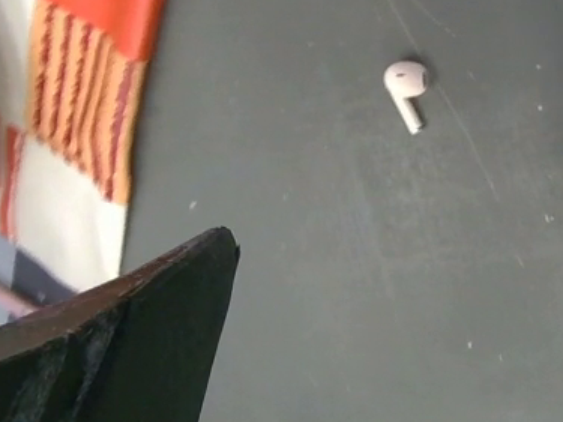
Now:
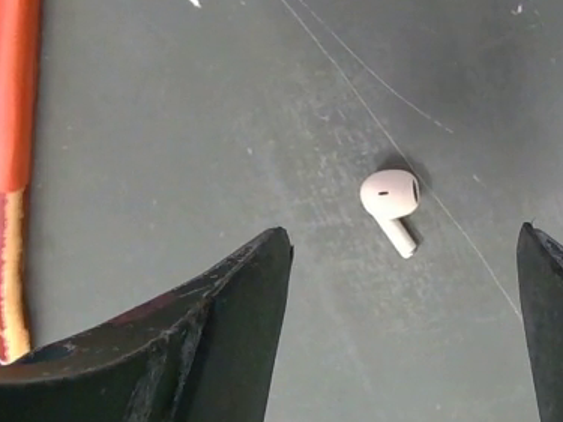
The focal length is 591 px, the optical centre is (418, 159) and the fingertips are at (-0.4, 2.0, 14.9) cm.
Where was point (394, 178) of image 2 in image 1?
[410, 67]
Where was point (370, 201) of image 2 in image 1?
[390, 81]
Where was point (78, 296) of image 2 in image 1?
[170, 153]
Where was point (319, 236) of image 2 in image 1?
[351, 115]
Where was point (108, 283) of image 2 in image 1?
[194, 144]
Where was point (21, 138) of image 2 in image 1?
[152, 22]
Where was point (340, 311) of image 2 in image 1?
[360, 178]
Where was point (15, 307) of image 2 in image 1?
[125, 155]
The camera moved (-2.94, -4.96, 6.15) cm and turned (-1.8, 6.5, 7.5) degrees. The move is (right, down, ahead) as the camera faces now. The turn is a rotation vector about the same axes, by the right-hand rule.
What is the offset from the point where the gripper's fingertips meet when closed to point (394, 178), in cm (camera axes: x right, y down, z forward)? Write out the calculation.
In image 1: (410, 67)
Lens distortion: small
Without the rotation = (410, 67) rotated by (1.8, -6.5, -7.5) degrees = (329, 53)
Parallax in y = 53 - 178 = -125 px
Pixels from centre = 53 - 159 = -106 px
Depth = (focal length · move down - pixels from centre · move ahead) / parallax = (591 · (-4.96) - (-106) · 6.15) / (-125) = (-2931.36 - (-651.9)) / (-125) = -2279.46 / (-125) = 18.2 cm
Right of the camera = (x - centre x) · depth / focal length = (394 - 418) · 18.2 / 591 = -0.7 cm
Down from the camera = (y - centre y) · depth / focal length = (178 - 159) · 18.2 / 591 = 0.6 cm
From the fingertips = (right, down, depth) - fingertips = (-0.7, 0.6, 18.2) - (-0.4, 2.0, 14.9) = (-0.3, -1.4, 3.3) cm
Would the fingertips close on that exact spot? no
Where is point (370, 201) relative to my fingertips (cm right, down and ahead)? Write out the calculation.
In image 1: (390, 81)
Lens distortion: small
Without the rotation = (390, 81) rotated by (1.8, -6.5, -7.5) degrees = (311, 70)
Parallax in y = 70 - 201 = -131 px
Pixels from centre = 70 - 159 = -89 px
Depth = (focal length · move down - pixels from centre · move ahead) / parallax = (591 · (-4.96) - (-89) · 6.15) / (-131) = (-2931.36 - (-547.35)) / (-131) = -2384.01 / (-131) = 18.2 cm
Right of the camera = (x - centre x) · depth / focal length = (370 - 418) · 18.2 / 591 = -1.5 cm
Down from the camera = (y - centre y) · depth / focal length = (201 - 159) · 18.2 / 591 = 1.3 cm
From the fingertips = (right, down, depth) - fingertips = (-1.5, 1.3, 18.2) - (-0.4, 2.0, 14.9) = (-1.1, -0.7, 3.3) cm
Would the fingertips close on that exact spot? no
